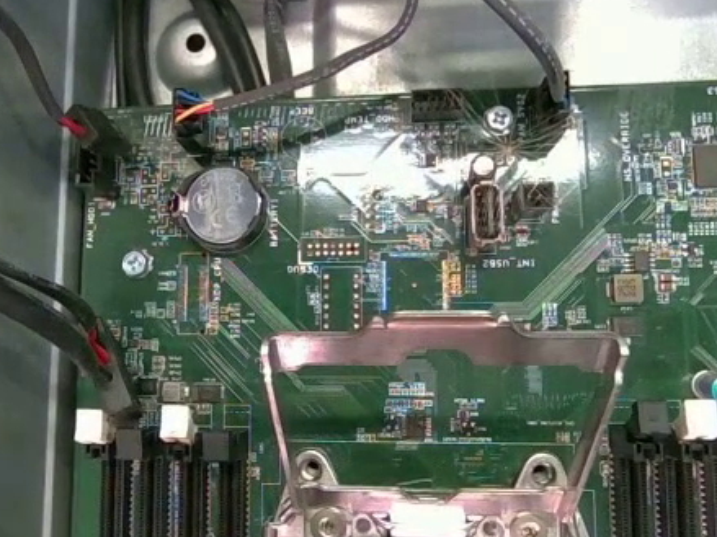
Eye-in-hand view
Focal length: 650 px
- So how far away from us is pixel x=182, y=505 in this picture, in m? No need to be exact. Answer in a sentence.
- It's 0.16 metres away.
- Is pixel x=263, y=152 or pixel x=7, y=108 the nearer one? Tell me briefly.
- Pixel x=7, y=108, by the look of it.
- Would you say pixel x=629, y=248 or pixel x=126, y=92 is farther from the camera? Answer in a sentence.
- I'd go with pixel x=126, y=92.
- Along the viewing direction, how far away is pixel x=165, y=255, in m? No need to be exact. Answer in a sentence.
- Pixel x=165, y=255 sits about 0.17 metres away.
